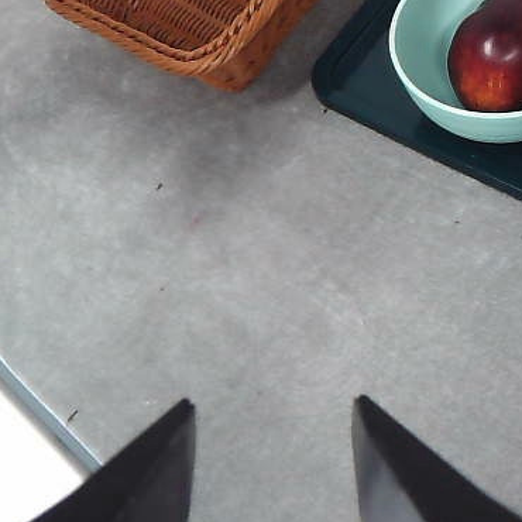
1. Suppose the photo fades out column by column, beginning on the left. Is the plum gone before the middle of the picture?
No
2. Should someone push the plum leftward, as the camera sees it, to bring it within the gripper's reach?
Yes
